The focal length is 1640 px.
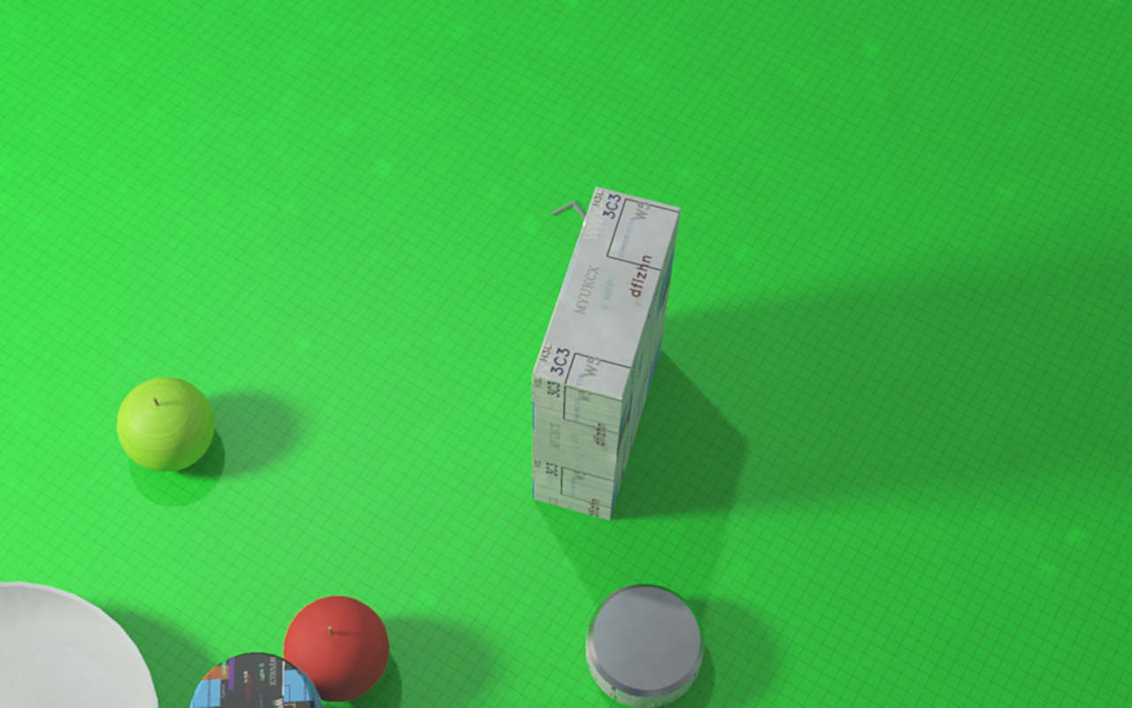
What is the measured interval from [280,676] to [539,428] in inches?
9.64

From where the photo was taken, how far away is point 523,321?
1338 mm

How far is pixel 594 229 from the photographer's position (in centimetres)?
113.7

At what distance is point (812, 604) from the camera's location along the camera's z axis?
48.29 inches

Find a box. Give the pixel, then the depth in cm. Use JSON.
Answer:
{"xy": [601, 351], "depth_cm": 109.1}

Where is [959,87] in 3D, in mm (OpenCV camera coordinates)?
(351, -238, 1460)

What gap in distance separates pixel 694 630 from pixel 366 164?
0.504 metres

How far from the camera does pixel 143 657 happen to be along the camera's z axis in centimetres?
119.8

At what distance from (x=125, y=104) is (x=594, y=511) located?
0.562m

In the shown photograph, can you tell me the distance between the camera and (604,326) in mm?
1101

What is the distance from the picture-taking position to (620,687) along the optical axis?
1160 millimetres

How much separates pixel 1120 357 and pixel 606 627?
1.604 ft

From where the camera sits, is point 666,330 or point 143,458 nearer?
point 143,458

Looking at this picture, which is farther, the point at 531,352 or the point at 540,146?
the point at 540,146

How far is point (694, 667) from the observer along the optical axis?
116.8 cm

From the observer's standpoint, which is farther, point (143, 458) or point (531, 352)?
point (531, 352)

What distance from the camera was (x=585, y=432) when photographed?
3.722 feet

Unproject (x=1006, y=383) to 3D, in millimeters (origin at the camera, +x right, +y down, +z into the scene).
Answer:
(355, 24, 1319)
